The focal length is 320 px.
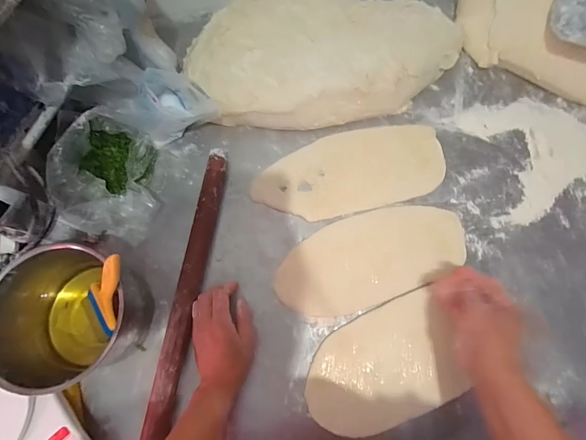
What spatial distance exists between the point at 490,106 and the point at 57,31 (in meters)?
0.651

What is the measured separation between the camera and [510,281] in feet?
1.533

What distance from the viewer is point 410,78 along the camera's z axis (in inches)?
20.14

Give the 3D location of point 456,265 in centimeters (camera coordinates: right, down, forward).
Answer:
(23.5, 6.6, 45.6)

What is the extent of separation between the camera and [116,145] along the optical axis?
0.501 m

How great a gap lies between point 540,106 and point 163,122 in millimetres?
614

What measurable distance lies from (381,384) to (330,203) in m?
0.260

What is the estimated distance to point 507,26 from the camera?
524mm

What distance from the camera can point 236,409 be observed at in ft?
1.368

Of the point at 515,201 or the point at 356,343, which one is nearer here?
the point at 356,343

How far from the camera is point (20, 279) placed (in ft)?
1.241

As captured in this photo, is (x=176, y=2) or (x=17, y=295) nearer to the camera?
(x=17, y=295)

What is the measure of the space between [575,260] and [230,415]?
1.775 ft

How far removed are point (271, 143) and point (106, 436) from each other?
46.6 centimetres

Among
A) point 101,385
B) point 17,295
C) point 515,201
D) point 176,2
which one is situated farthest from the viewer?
point 176,2

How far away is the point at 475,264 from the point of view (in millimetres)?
471

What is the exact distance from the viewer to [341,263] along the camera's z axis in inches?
18.62

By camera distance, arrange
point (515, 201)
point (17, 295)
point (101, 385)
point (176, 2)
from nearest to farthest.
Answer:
point (17, 295), point (101, 385), point (515, 201), point (176, 2)

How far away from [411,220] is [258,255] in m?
0.241

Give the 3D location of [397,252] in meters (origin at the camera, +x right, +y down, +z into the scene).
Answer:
(0.157, 0.049, 0.475)

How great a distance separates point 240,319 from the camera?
420 millimetres

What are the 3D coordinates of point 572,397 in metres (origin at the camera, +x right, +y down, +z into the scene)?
(0.375, 0.238, 0.424)

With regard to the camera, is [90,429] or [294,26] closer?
[90,429]
